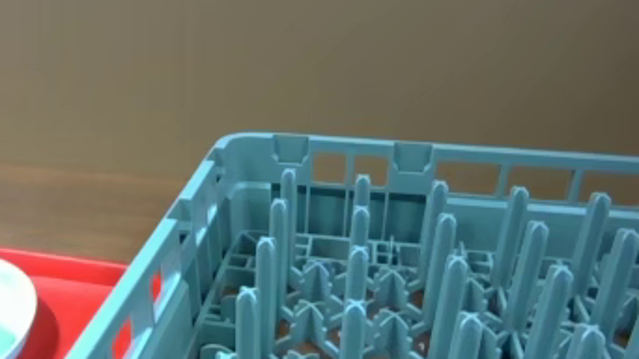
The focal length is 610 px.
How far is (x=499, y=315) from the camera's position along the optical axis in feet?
1.421

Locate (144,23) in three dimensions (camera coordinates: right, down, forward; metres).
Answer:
(-0.174, -0.155, 0.592)

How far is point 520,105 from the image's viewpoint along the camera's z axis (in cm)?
59.2

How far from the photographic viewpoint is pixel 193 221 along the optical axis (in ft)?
1.238

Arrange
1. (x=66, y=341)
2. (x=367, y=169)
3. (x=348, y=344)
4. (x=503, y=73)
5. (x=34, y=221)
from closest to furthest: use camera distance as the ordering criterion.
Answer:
(x=348, y=344), (x=66, y=341), (x=367, y=169), (x=34, y=221), (x=503, y=73)

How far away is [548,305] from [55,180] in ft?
1.649

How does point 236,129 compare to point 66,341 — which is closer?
point 66,341

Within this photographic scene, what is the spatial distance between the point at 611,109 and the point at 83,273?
48.7 cm

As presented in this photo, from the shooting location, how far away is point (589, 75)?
57.7 centimetres

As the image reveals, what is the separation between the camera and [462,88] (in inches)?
23.26

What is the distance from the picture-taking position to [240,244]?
0.484 metres

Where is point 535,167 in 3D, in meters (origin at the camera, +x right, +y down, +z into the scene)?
(0.163, -0.009, 0.488)

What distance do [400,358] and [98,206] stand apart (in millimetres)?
343

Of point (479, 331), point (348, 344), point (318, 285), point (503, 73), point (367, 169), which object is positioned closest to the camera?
point (479, 331)

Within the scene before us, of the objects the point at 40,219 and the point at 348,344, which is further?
the point at 40,219

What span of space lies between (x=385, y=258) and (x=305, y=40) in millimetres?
228

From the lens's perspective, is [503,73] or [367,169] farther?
[503,73]

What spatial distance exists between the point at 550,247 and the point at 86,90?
467 mm

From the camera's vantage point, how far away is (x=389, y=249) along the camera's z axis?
0.488 meters

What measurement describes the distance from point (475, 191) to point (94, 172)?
399 millimetres

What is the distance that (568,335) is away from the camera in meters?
0.396

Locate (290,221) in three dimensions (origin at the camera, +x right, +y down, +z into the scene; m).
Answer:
(-0.024, 0.033, 0.469)

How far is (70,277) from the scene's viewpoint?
0.449m
